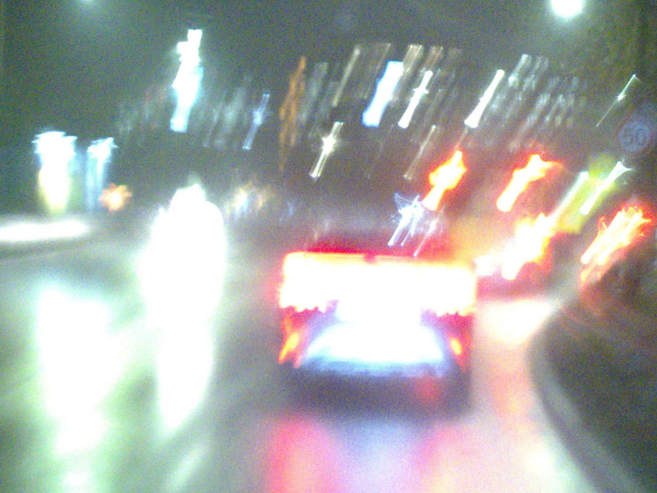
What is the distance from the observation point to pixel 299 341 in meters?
12.5

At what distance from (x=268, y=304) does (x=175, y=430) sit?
6.38 feet

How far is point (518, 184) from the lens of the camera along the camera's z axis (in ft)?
120

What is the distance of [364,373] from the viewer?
12492 mm

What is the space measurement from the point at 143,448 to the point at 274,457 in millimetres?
895

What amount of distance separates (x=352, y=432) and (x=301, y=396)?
52cm

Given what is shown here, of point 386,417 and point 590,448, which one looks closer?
point 590,448

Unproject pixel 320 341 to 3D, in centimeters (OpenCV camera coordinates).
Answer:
(-7, 78, 1254)

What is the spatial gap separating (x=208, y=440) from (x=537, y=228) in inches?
1050

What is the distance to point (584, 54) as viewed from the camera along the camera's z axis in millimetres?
26021

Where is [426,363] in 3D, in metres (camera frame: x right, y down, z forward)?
(0.80, 0.95, 12.39)

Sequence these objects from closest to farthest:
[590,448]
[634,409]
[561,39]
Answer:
[590,448] → [634,409] → [561,39]

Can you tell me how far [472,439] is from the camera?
40.0 ft

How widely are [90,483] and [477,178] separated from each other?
28.3 metres

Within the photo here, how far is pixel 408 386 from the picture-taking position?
1234cm

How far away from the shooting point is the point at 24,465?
9358 mm

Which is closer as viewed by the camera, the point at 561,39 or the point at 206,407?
the point at 206,407

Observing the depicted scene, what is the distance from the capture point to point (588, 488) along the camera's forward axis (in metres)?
9.18

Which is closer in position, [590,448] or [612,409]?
[590,448]

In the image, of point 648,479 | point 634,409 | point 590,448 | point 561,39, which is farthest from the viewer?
point 561,39

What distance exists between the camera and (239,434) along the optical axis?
10947 mm

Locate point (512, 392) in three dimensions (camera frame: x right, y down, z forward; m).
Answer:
(1.49, 1.18, 12.32)

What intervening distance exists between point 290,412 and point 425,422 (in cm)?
110
